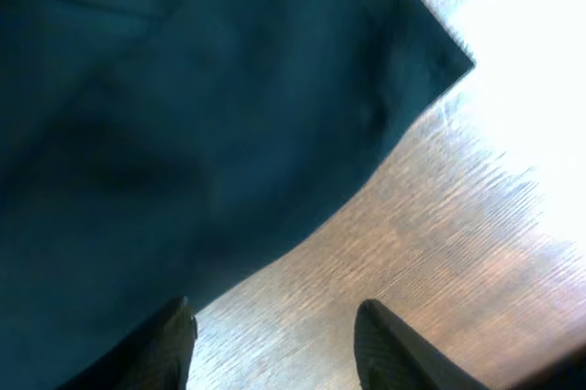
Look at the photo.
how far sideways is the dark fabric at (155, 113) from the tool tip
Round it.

Left: 2 inches.

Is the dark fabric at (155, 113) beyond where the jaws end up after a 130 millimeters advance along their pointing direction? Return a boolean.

False

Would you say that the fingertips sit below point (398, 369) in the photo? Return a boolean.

False.

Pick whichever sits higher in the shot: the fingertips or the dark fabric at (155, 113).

The dark fabric at (155, 113).

